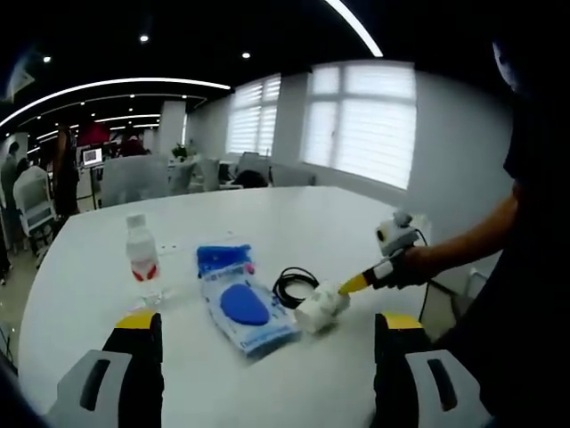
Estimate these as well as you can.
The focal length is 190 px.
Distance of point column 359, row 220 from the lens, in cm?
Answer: About 91.9cm.
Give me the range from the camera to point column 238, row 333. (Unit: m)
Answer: I'd say 0.266m.
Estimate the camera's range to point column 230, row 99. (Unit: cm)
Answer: It's roughly 423.7cm from the lens.
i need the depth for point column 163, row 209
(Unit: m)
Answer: Roughly 0.768m from the viewpoint.
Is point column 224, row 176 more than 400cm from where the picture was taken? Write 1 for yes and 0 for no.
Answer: 0
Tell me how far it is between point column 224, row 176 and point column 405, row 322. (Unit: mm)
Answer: Just about 3256mm.
